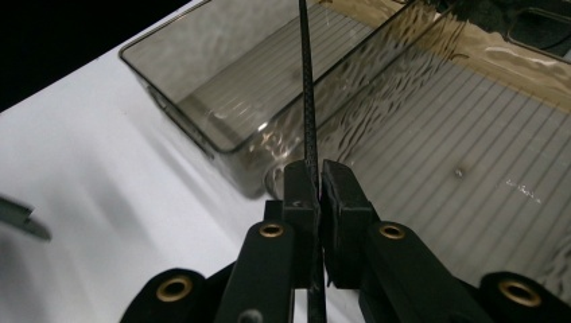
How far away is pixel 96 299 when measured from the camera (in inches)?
8.64

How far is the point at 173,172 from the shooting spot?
0.882ft

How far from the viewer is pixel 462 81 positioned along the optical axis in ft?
0.916

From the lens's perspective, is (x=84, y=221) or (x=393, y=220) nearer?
(x=393, y=220)

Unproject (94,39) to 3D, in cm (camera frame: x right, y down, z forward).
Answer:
(-25.5, -16.3, 38.9)

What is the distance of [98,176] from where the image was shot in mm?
278

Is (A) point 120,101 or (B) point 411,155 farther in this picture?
(A) point 120,101

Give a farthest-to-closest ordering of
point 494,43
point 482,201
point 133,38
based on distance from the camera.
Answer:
point 133,38 → point 494,43 → point 482,201

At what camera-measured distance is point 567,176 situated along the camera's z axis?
8.63 inches

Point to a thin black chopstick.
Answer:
[307, 88]

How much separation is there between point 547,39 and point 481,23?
51 millimetres

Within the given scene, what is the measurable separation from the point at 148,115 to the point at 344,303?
262 mm

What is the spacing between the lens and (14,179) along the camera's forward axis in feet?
0.951

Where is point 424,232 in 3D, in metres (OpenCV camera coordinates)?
(0.102, 0.051, 0.212)

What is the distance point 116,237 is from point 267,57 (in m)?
0.235

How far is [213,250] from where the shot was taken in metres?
0.226

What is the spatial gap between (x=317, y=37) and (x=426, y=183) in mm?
209

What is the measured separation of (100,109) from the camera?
325 millimetres
